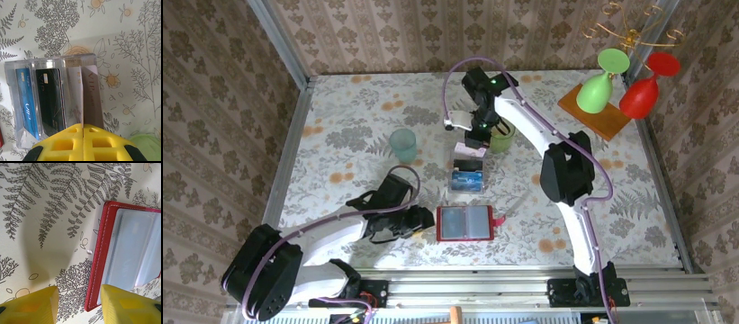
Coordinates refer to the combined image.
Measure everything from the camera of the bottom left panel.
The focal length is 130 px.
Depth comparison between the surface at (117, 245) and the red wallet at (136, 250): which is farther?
red wallet at (136, 250)
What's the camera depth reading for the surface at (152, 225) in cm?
14.2
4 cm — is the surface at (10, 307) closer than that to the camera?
Nope
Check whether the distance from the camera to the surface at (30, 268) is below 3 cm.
Nope
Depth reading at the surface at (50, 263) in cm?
9.1
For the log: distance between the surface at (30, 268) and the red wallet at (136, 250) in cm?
10.8
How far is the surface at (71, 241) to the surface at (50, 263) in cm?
2.2
